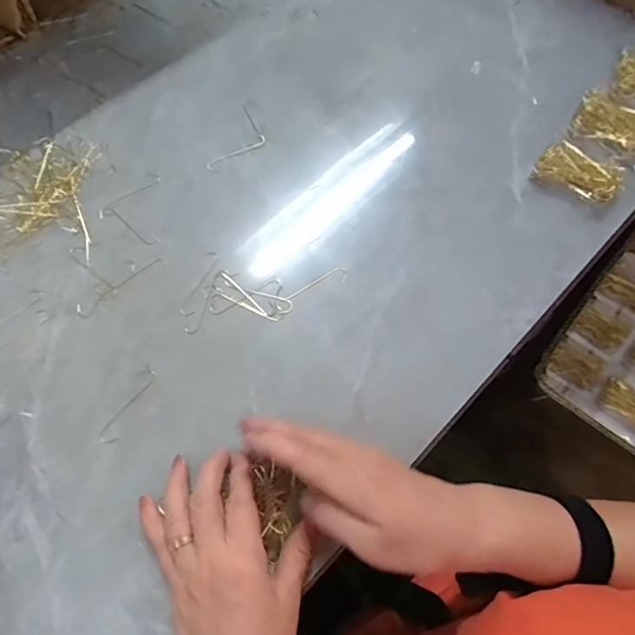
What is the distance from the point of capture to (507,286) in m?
0.45

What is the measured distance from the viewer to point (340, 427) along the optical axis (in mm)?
386

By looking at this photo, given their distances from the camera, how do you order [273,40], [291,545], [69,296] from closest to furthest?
1. [291,545]
2. [69,296]
3. [273,40]

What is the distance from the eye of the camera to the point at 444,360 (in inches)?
16.28

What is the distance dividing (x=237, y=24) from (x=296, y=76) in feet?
0.34

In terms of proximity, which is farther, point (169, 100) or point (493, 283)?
point (169, 100)

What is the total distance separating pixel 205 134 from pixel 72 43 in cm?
21.6

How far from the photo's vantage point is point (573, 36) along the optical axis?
0.56 m

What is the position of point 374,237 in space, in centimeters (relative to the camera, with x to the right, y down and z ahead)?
(5.1, -7.2, 45.7)

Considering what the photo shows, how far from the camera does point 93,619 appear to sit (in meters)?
0.34

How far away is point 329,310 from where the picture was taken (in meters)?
0.43

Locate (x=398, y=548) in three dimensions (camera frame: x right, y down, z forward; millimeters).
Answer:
(46, 132, 293)

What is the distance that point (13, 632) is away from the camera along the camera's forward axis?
331mm

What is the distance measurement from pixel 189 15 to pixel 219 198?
267 millimetres

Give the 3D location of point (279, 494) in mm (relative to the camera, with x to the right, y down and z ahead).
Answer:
(-27, 125, 357)

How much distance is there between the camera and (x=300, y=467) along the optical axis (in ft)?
1.02

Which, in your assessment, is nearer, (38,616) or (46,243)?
(38,616)

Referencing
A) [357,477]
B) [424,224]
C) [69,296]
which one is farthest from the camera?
[424,224]

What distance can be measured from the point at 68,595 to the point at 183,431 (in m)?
0.13

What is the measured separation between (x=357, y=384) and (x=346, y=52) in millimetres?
388

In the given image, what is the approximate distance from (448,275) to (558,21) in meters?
0.35

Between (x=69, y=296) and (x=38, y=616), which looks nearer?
(x=38, y=616)

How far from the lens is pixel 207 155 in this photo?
19.10 inches
